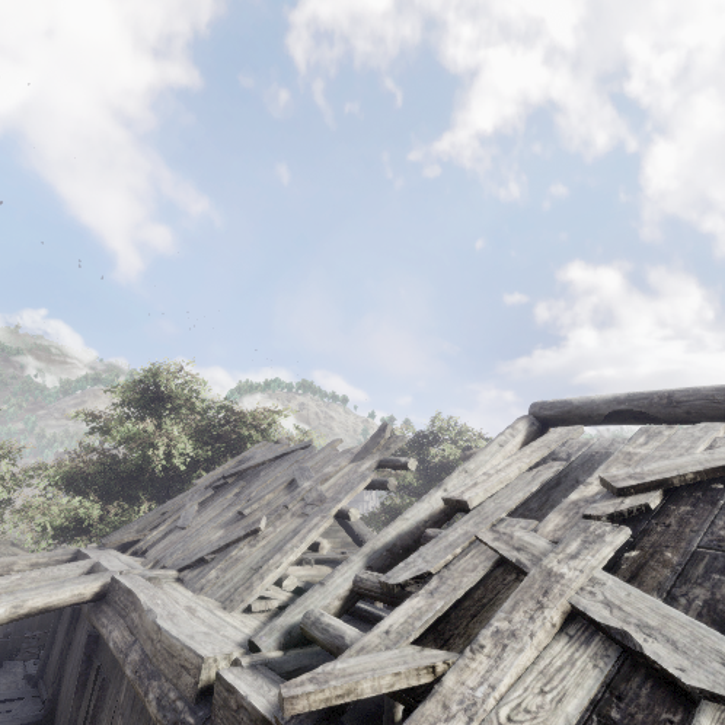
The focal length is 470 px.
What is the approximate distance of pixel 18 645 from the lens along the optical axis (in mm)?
22202

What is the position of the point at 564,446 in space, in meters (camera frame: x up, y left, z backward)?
(-1.07, -2.50, -5.65)

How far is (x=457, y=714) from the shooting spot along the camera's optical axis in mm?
2342

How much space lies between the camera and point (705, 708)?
1946mm

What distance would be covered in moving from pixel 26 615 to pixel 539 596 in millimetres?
7593

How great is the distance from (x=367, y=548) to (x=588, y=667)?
3072 millimetres

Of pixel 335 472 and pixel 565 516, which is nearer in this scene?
pixel 565 516

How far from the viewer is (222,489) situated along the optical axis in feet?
38.8

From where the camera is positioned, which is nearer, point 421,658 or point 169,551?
point 421,658

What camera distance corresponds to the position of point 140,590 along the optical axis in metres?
6.59

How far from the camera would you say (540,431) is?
7.27 metres

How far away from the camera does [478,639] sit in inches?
111

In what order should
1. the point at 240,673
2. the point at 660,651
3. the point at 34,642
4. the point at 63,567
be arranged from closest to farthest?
the point at 660,651, the point at 240,673, the point at 63,567, the point at 34,642

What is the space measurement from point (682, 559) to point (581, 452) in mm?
2363

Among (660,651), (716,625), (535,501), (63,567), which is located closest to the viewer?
(660,651)

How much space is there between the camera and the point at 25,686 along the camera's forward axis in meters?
10.4

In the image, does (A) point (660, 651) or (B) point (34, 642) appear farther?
(B) point (34, 642)

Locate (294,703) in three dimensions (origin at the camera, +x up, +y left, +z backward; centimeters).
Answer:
(-186, 36, -242)

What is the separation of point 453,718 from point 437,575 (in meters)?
1.41

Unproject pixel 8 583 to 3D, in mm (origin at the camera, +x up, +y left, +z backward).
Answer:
(-4099, 6483, -8441)

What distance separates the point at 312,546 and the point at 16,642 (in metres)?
24.6

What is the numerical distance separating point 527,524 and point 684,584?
136 centimetres

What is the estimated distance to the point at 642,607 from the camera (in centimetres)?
258
